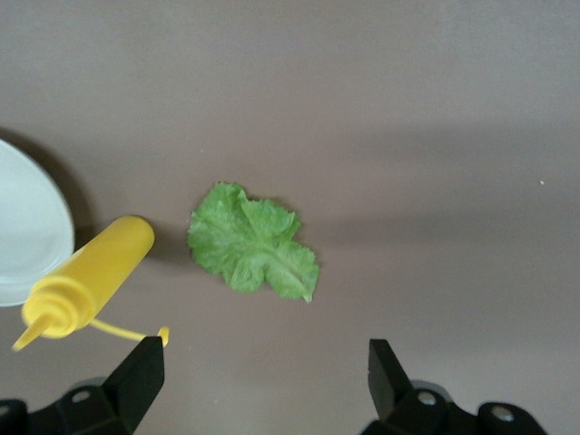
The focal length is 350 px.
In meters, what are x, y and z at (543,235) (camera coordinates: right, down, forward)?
(0.290, 0.019, 0.401)

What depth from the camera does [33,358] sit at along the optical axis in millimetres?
451

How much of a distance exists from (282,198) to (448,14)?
0.233m

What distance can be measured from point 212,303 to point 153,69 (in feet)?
0.865

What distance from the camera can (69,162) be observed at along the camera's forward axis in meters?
0.358

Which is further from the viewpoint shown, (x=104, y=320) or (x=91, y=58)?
(x=104, y=320)

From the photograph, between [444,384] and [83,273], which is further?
[444,384]

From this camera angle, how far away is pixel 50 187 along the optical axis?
355 millimetres

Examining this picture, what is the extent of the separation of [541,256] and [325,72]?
1.086ft

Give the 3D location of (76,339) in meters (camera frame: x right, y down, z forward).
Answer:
(-0.274, 0.153, 0.441)

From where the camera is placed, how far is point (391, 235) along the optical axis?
0.397 m

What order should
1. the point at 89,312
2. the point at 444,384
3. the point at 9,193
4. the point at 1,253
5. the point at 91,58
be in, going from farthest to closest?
the point at 444,384 → the point at 1,253 → the point at 9,193 → the point at 91,58 → the point at 89,312

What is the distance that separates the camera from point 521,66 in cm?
33.4

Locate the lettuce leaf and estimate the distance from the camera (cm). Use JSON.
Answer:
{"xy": [254, 252], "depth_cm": 38.3}

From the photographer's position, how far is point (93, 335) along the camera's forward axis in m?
0.439

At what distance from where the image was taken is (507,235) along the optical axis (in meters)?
0.400

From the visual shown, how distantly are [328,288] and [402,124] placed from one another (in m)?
0.203

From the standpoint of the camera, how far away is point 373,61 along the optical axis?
0.330 m
